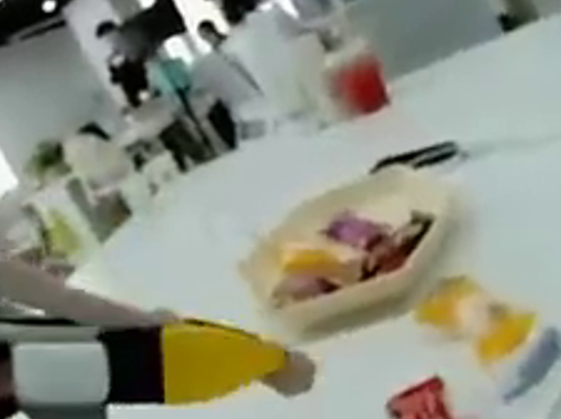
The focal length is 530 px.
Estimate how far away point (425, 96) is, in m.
0.844
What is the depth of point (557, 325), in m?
0.260
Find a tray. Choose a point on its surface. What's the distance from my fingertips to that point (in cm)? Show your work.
Where the fingertips would meet: at (298, 405), depth ≈ 12.8 cm
Tray: at (390, 193), depth ≈ 52.7 cm
Ahead = object depth − fingertip depth = 52.7 − 12.8 = 39.9 cm
Right of the fingertips ≈ 12.7 cm
Down from the fingertips ≈ -5.2 cm
Total distance = √(ahead² + right² + down²) = √(39.9² + 12.7² + (-5.2)²) = 42.2 cm
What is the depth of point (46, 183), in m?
4.260
